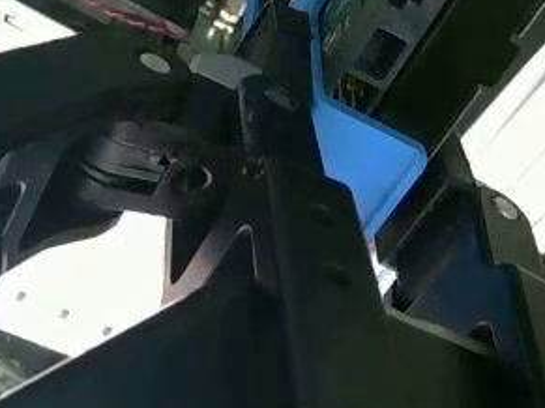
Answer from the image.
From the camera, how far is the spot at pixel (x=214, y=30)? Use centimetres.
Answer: 42.9 centimetres
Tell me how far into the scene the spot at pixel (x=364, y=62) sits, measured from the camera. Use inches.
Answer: 5.0 inches
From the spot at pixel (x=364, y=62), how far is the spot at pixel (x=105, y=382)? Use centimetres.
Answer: 7.7 centimetres
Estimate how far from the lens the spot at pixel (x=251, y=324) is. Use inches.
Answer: 3.2 inches
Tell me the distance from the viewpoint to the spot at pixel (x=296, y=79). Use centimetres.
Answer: 12.5 centimetres
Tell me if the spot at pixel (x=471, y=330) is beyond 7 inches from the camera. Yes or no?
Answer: no
